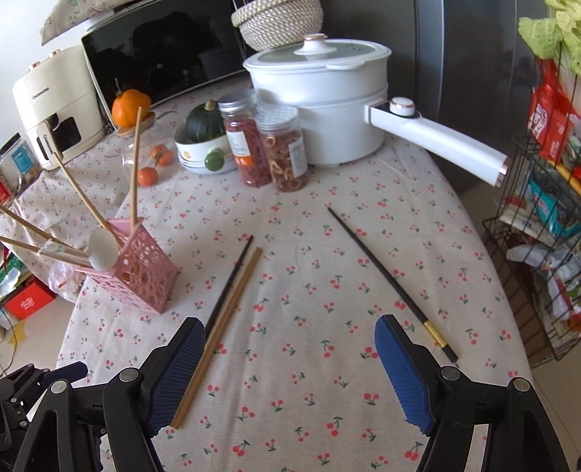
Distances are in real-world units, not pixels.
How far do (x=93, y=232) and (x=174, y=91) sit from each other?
47.2 centimetres

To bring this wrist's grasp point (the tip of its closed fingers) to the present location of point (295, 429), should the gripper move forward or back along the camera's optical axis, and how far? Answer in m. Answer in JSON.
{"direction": "forward", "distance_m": 0.066}

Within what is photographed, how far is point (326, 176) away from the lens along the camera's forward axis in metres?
0.413

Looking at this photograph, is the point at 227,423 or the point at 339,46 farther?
the point at 339,46

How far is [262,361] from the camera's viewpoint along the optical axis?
0.803ft

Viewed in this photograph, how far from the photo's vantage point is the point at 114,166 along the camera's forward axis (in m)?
0.564

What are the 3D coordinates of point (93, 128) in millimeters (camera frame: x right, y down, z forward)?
(-509, -296, 500)

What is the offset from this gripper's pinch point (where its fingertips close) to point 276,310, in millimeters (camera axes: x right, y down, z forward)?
(-17, 34, 151)

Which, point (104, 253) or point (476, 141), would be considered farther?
point (476, 141)

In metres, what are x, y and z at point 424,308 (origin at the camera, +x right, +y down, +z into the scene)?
(0.138, 0.067, 0.251)

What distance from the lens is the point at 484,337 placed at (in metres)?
0.210

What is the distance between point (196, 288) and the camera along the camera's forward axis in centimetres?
31.4

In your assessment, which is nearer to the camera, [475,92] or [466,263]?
[466,263]

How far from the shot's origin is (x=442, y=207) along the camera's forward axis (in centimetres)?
33.7

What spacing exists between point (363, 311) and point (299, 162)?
221mm

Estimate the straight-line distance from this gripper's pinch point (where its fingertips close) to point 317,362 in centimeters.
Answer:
13.4

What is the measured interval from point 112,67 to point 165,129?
211 mm

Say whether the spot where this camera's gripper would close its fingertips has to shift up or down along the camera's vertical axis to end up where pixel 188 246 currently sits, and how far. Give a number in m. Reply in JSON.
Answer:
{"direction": "up", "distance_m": 0.033}

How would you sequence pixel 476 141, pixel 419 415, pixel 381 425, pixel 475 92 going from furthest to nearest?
1. pixel 475 92
2. pixel 476 141
3. pixel 381 425
4. pixel 419 415

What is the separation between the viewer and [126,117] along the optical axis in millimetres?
380

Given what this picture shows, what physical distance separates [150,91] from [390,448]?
2.363 feet

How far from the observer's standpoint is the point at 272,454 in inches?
7.15

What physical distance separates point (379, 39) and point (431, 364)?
2.228 feet

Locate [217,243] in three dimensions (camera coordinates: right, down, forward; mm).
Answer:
(-101, -1, 356)

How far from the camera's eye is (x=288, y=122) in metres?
0.317

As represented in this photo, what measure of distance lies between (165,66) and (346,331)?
0.616 m

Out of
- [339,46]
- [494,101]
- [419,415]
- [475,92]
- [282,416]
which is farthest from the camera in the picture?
[494,101]
